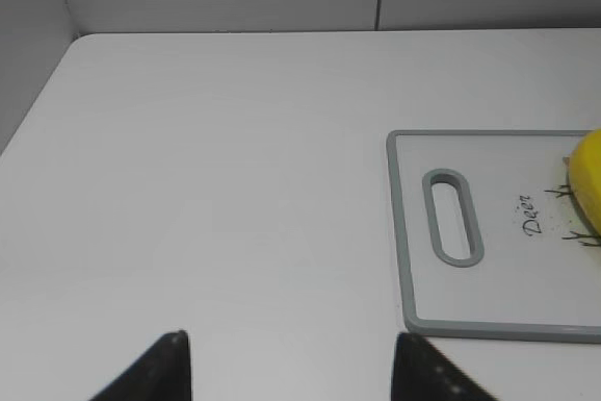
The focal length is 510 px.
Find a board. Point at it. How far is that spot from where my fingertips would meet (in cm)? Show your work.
Where the fingertips would meet: at (290, 384), depth ≈ 12.0 cm
Board: at (497, 282), depth ≈ 38.8 cm
Ahead = object depth - fingertip depth = 38.8 - 12.0 = 26.8 cm
Right of the fingertips ≈ 16.2 cm
Down from the fingertips ≈ 0.2 cm
Distance = √(ahead² + right² + down²) = √(26.8² + 16.2² + 0.2²) = 31.3 cm
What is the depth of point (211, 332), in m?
0.378
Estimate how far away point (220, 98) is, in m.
0.571
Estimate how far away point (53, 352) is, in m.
0.375
